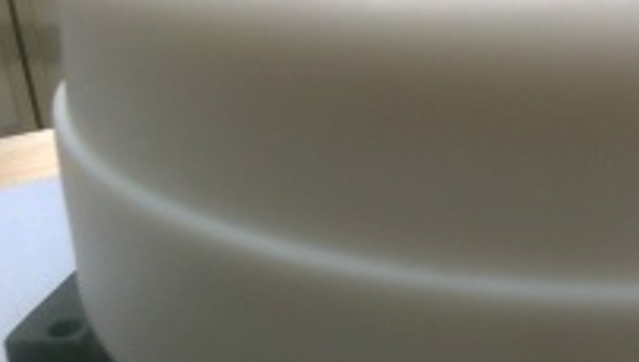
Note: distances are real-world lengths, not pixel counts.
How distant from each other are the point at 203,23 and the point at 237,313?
2.3cm

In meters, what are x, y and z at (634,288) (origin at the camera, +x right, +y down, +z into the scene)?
(0.022, 0.008, 0.046)

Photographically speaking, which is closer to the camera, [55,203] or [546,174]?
[546,174]

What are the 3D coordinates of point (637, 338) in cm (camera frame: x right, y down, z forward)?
(2.3, 1.1, 4.6)

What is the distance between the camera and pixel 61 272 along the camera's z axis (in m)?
0.259

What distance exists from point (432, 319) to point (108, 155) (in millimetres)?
33

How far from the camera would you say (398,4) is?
4.5 cm

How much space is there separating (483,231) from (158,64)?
0.028 metres

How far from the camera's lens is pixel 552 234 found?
1.82 inches

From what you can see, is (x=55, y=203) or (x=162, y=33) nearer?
(x=162, y=33)

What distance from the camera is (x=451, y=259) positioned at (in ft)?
0.159

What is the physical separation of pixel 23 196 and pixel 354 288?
28.3 cm

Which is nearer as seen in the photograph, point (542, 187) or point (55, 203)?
point (542, 187)

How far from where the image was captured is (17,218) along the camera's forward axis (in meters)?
0.289

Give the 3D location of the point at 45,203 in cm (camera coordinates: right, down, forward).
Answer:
(-11.3, 0.9, 30.0)

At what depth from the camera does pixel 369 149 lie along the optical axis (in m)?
0.048

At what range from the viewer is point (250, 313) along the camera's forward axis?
0.183 ft

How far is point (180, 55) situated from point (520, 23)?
2.6cm

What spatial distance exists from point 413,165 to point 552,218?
1.0 centimetres

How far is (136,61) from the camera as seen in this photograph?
0.188 feet

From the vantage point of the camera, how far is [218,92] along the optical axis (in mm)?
52
